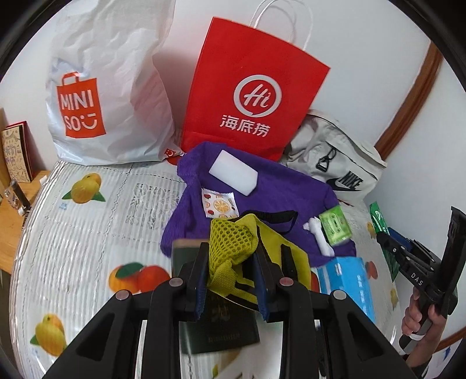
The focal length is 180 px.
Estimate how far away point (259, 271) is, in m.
0.085
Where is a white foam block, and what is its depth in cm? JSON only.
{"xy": [227, 167], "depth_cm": 30.0}
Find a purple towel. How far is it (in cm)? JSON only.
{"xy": [282, 188], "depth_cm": 38.0}
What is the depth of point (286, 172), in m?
0.382
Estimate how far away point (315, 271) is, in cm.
28.2
